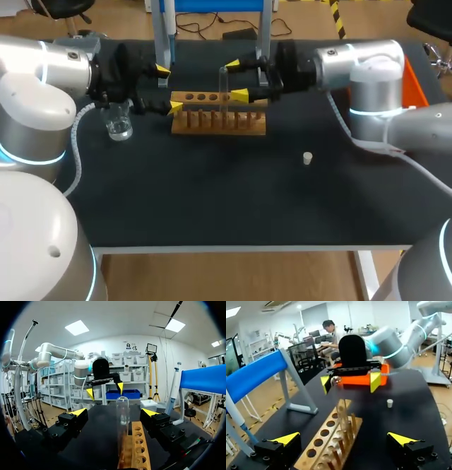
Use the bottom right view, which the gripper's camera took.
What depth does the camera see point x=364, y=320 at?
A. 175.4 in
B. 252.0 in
A
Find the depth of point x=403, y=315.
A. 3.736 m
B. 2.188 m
A
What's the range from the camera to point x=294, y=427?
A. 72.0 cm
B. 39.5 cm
B
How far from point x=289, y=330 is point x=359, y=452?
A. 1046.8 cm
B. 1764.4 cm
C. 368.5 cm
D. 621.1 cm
D
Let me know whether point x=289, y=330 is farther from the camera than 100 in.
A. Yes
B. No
A
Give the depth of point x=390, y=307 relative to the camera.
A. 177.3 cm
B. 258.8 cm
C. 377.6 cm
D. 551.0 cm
C
